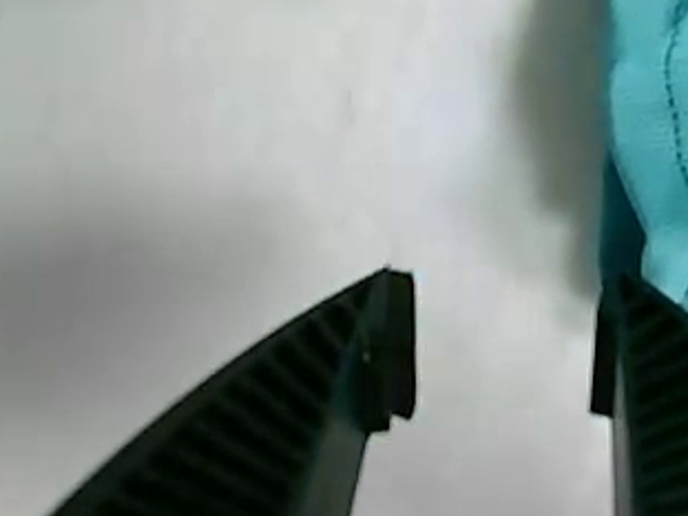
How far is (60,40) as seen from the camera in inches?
6.67

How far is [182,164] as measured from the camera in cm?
18.3

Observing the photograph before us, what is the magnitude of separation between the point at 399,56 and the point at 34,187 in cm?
7.0

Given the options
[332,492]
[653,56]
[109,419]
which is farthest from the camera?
[109,419]

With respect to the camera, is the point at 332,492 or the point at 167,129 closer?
the point at 332,492

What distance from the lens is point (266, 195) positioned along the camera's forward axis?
0.186 m

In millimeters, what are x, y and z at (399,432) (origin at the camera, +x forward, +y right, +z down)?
(216, 12, 36)

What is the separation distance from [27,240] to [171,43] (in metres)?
0.050

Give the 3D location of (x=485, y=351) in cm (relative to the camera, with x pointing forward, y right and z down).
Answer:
(20.3, 2.8, 1.9)

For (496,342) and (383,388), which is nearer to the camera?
(383,388)

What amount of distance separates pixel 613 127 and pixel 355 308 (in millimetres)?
68

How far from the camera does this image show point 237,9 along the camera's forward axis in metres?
0.165

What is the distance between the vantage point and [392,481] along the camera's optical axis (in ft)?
0.736

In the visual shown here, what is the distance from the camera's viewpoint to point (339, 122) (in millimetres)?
176

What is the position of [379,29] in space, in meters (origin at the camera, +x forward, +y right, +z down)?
(0.166, 0.006, -0.038)

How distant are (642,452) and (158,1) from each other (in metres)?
0.109

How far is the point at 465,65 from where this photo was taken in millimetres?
168

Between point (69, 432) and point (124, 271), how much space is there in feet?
0.144

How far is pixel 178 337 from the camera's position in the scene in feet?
0.673

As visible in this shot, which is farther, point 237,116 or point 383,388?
point 237,116

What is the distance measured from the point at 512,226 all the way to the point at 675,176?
0.103 ft

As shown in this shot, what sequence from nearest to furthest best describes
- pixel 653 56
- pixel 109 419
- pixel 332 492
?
pixel 332 492, pixel 653 56, pixel 109 419

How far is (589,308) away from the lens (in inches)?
7.71
